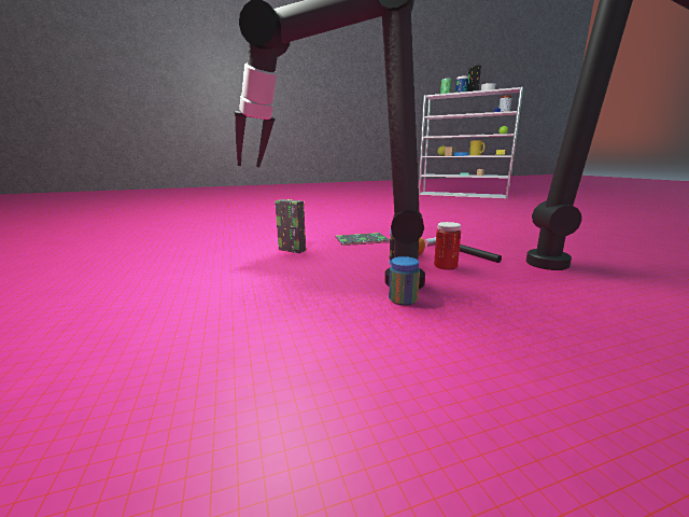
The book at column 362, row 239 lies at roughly 127.4 cm from the camera.
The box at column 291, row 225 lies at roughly 112.1 cm from the camera.
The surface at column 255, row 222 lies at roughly 167.1 cm from the camera.
